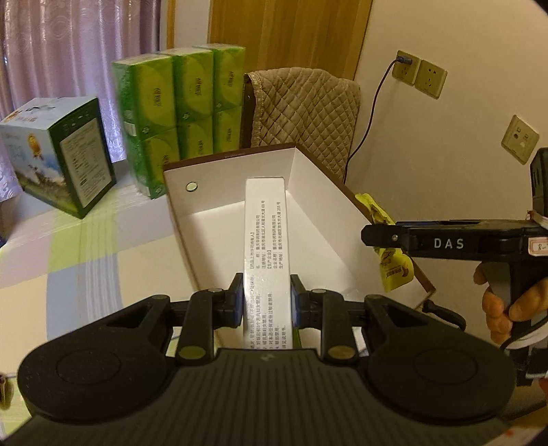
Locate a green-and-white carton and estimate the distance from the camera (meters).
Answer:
[58,154], 0.306 meters

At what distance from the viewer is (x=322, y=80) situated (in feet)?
2.108

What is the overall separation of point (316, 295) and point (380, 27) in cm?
84.7

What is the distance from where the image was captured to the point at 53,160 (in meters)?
0.309

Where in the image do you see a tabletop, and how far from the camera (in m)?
(86,247), 0.369 m

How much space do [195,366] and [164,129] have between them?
0.432 m

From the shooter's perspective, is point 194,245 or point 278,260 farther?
point 194,245

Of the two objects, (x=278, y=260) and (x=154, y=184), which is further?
(x=154, y=184)

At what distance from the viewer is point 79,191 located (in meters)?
0.384

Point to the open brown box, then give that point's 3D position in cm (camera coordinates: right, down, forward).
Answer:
[346, 192], at (12.0, -3.8, 37.7)

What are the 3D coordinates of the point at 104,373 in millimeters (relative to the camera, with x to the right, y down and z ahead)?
(-40, 38, 44)

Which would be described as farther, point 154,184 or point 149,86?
point 154,184

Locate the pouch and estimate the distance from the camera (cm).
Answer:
(394, 264), 22.1 cm

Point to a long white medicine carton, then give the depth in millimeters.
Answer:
[265, 247], 142 millimeters

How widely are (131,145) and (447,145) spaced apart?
75.7 cm

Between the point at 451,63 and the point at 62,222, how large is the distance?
984 mm

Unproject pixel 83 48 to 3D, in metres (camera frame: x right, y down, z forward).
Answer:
(-0.914, -0.839, 0.802)

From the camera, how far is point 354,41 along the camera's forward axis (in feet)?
2.081

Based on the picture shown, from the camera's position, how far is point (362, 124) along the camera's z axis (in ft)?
2.596

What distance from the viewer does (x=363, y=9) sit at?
0.555 metres

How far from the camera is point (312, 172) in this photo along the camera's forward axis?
43.9 cm

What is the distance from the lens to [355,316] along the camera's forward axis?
92 millimetres
